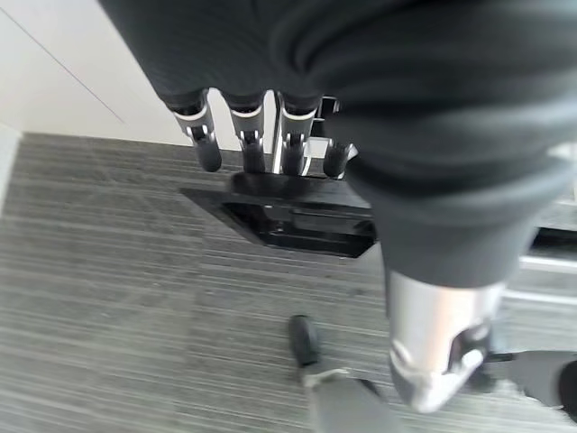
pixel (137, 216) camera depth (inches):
30.7
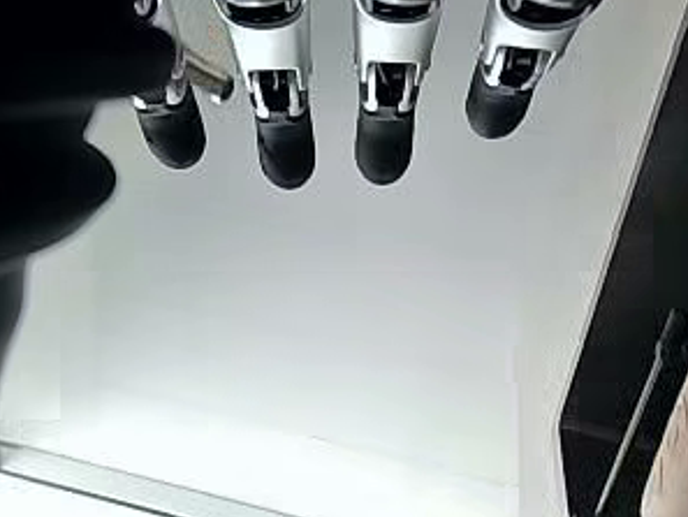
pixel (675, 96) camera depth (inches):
23.8
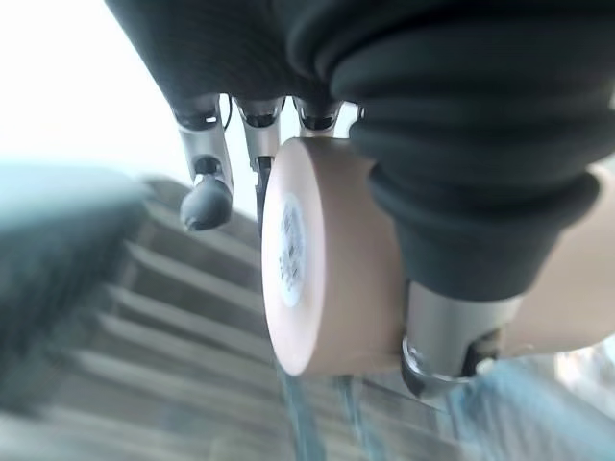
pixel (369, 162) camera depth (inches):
3.1
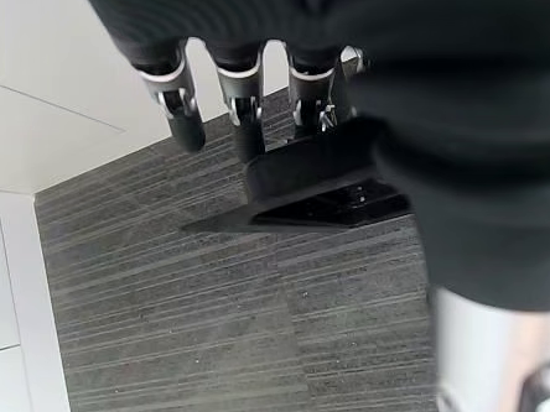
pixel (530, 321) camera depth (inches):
2.6
